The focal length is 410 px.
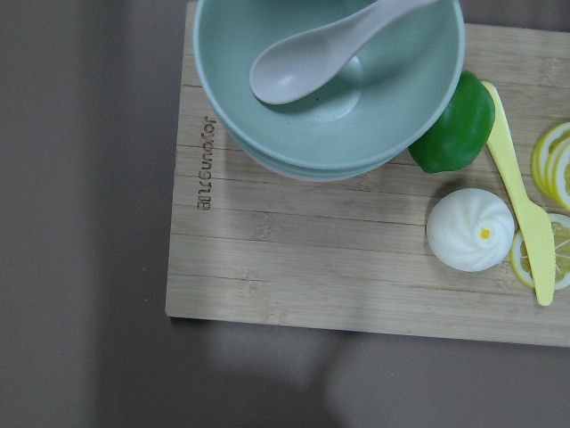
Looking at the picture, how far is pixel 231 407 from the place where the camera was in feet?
1.091

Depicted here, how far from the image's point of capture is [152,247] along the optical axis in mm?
327

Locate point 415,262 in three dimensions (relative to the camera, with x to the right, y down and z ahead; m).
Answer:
(0.098, 0.038, 0.312)

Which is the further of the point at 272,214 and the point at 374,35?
the point at 272,214

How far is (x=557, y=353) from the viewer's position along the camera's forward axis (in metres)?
0.329

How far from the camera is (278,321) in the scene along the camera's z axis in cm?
31.4

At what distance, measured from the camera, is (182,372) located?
1.087ft

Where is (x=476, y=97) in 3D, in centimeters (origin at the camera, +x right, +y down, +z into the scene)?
(12.1, -7.3, 26.0)

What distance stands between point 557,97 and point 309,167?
0.230 meters

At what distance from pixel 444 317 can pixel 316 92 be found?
0.195m

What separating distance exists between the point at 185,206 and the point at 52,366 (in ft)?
0.567

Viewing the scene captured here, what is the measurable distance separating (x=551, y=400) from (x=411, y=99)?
278mm

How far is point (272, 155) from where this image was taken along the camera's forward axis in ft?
0.649

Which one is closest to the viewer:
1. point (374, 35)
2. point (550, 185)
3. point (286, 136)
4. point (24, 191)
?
point (374, 35)

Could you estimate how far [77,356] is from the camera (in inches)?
13.05

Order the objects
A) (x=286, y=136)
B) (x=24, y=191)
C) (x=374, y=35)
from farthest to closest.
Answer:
(x=24, y=191) > (x=286, y=136) > (x=374, y=35)

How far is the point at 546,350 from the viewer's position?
32.8 centimetres

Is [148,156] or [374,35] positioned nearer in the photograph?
[374,35]

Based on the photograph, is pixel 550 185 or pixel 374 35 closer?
pixel 374 35

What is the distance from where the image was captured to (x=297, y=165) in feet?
0.655

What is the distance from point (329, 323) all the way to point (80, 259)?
202mm

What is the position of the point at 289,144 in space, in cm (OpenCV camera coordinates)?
(0.2, -4.0, 23.7)

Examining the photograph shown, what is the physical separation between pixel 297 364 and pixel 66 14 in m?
0.330
